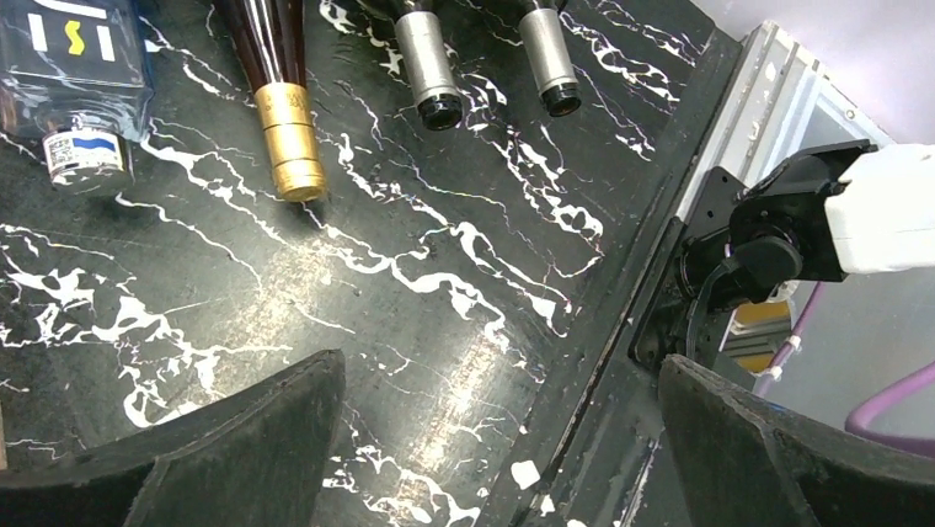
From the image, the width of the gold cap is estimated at 26mm.
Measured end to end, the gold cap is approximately 67mm.
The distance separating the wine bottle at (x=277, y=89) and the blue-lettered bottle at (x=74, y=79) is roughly 92mm.
